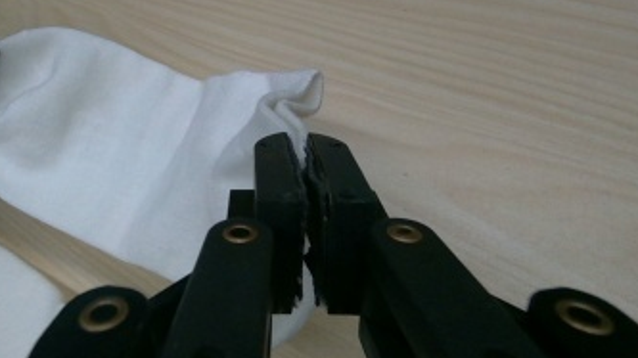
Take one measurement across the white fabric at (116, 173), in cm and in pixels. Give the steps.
Actual size ≈ 8.7 cm
Edge pixels: (104, 250), (137, 53)
Apparent size = √((137 − 104)² + (250 − 53)²) = 200 px
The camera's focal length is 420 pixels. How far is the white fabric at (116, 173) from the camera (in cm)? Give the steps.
Distance from the camera = focal length × actual size / apparent size = 420 × 8.7 / 200 = 18.3 cm
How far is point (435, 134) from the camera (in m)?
0.179
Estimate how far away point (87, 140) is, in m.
0.177
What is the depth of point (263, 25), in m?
0.234
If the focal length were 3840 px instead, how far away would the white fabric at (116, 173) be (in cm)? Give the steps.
Distance from the camera = focal length × actual size / apparent size = 3840 × 8.7 / 200 = 167.0 cm
